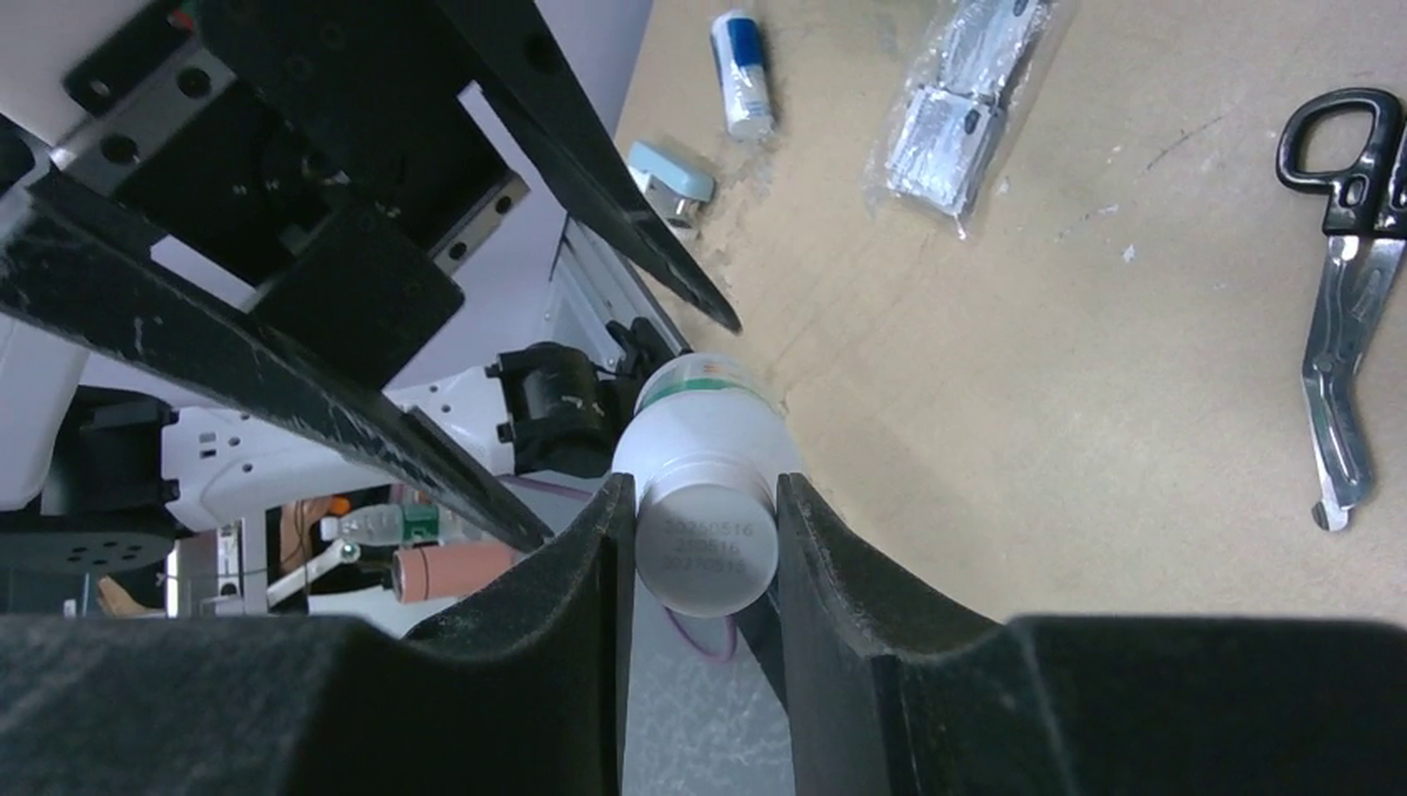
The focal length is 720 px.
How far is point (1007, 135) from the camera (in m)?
0.342
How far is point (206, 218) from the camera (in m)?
0.163
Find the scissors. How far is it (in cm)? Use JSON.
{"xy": [1364, 189], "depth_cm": 23.3}
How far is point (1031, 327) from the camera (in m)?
0.336
